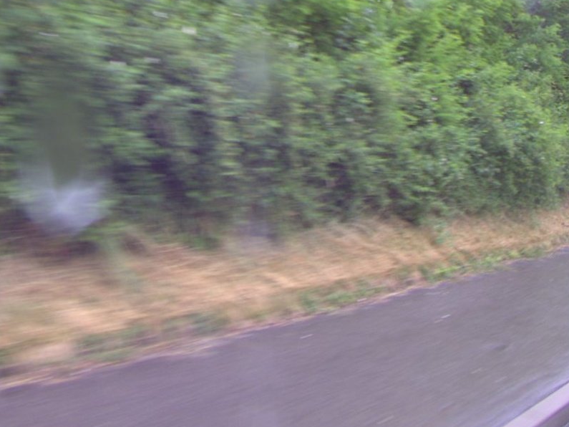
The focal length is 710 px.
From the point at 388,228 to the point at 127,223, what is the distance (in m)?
4.62

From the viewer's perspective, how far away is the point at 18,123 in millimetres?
5162

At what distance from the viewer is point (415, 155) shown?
10.4 metres

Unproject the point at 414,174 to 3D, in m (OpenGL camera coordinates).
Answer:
(1.79, 0.55, -10.75)

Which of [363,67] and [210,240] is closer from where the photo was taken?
[210,240]

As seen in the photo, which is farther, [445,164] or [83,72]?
[445,164]

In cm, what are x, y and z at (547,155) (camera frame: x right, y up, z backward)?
(472, 106, -1432)

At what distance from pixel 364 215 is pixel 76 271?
499 cm

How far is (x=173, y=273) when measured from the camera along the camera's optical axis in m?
6.33

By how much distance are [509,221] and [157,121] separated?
8.78 metres

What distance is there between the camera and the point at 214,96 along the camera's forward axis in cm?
679

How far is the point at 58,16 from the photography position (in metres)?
5.18

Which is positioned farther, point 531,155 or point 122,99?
point 531,155

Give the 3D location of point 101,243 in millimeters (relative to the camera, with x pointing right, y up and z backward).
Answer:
(-1525, -245, -5806)

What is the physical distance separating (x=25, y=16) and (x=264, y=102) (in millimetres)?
2833

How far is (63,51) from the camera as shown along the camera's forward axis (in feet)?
17.9

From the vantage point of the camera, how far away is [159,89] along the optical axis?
6.22 metres

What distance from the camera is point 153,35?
20.6 ft

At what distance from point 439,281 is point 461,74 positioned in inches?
216

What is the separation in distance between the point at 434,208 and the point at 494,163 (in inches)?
113

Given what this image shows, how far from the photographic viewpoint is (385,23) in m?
10.3

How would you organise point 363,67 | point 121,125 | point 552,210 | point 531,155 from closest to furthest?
point 121,125
point 363,67
point 531,155
point 552,210

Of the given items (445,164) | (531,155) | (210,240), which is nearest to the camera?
(210,240)
